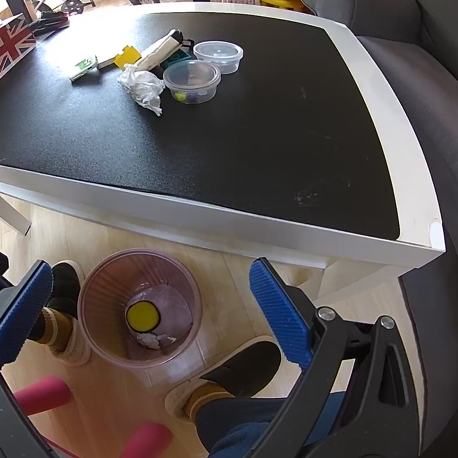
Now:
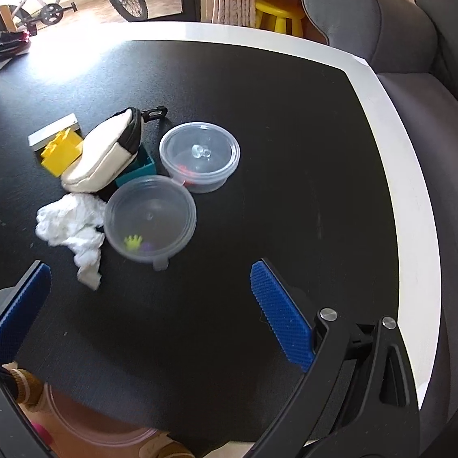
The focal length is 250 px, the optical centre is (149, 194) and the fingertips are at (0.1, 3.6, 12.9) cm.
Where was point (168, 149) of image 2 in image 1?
[198, 50]
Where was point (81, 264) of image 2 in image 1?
[149, 99]
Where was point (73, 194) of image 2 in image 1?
[140, 71]
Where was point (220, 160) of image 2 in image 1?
[231, 53]
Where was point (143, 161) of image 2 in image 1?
[183, 57]
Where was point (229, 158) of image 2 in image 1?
[236, 53]
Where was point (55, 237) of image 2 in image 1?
[131, 86]
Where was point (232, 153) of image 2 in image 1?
[238, 51]
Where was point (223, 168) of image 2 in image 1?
[234, 55]
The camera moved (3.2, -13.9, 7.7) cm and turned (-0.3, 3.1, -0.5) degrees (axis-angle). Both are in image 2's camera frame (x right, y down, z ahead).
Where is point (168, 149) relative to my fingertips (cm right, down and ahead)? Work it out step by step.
Same point in image 1: (198, 50)
Lens distortion: too large to triangulate
Estimated depth ≈ 18.5 cm
Right of the camera = (x − centre x) × depth ÷ focal length = (168 − 149) × 18.5 ÷ 250 = 1.4 cm
Down from the camera = (y − centre y) × depth ÷ focal length = (149 − 194) × 18.5 ÷ 250 = -3.3 cm
From the fingertips = (right, down, depth) − fingertips = (1.4, -3.3, 18.5) − (0.1, 3.6, 12.9) = (1.3, -6.9, 5.6) cm
Between the fingers? no
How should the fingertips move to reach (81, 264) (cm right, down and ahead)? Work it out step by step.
Same point in image 1: (149, 99)
Lens distortion: small
Without the rotation = (149, 99) rotated by (0.3, -3.1, 0.5) degrees = (136, 97)
Shift in y = 97 − 264 = -167 px
Pixels from centre = 97 − 194 = -97 px
Depth = (focal length × move down − pixels from centre × move ahead) ÷ shift = (250 × (-13.9) − (-97) × 7.7) ÷ (-167) = (-3475 − (-746.9)) ÷ (-167) = -2728.1 ÷ (-167) = 16.3 cm
Right of the camera ≈ -4.6 cm
Down from the camera ≈ 4.8 cm
From the fingertips = (right, down, depth) − fingertips = (-4.6, 4.8, 16.3) − (0.1, 3.6, 12.9) = (-4.7, 1.2, 3.4) cm
Between the fingers? no
